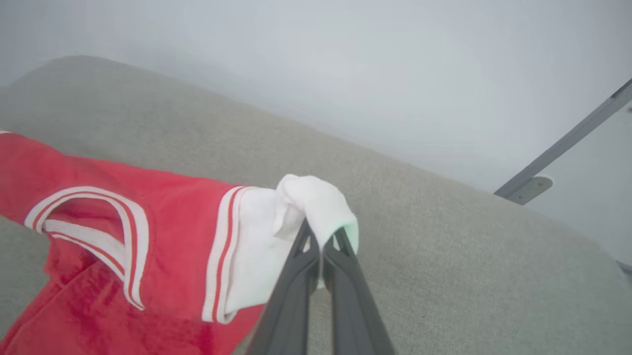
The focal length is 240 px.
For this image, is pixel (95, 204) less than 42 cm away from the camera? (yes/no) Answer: Yes.
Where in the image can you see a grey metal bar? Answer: (563, 142)
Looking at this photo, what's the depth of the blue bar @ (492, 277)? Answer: This photo doesn't show any blue bar.
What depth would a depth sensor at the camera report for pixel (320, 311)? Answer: 23.2 cm.
